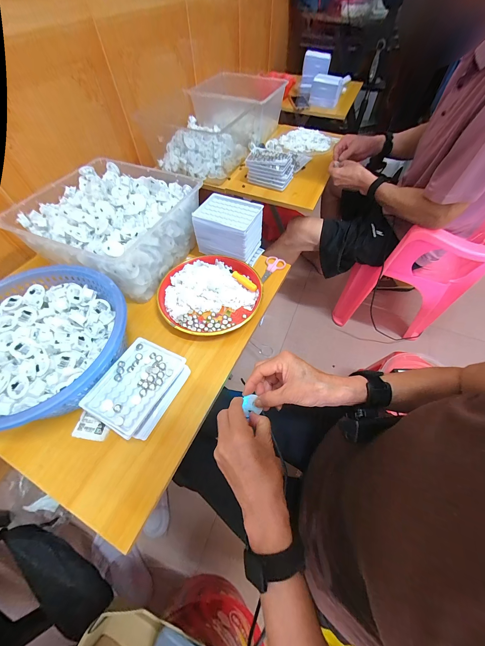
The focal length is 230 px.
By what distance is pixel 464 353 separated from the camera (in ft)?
3.251

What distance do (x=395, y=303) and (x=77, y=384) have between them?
1.275 meters

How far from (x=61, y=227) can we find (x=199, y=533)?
0.909 m

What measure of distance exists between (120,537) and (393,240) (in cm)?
95.5

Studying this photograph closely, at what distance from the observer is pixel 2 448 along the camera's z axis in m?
0.350

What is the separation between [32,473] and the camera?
13.23 inches

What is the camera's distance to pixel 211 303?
504mm

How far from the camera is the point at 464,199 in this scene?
53.6 cm

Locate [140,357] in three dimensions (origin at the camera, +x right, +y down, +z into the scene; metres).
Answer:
(-0.164, 0.057, 0.379)

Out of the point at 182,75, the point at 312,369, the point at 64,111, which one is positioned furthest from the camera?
the point at 182,75

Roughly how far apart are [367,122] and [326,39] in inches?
35.23

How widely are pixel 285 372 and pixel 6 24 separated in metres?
0.826

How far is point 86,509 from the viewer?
0.312m

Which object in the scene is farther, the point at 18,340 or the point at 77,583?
the point at 77,583

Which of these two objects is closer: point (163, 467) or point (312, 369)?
point (312, 369)

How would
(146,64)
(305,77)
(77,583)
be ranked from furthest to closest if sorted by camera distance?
1. (305,77)
2. (146,64)
3. (77,583)

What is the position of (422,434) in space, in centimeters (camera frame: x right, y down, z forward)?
(16.6, 10.3, 20.5)

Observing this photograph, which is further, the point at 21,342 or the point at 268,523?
the point at 21,342

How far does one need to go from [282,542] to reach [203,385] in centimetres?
25.1

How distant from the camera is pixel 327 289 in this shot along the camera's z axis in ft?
3.870

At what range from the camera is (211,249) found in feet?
1.864

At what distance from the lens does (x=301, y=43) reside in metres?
1.460

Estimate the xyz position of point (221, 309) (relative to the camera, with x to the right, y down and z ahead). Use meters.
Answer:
(-0.042, -0.026, 0.502)
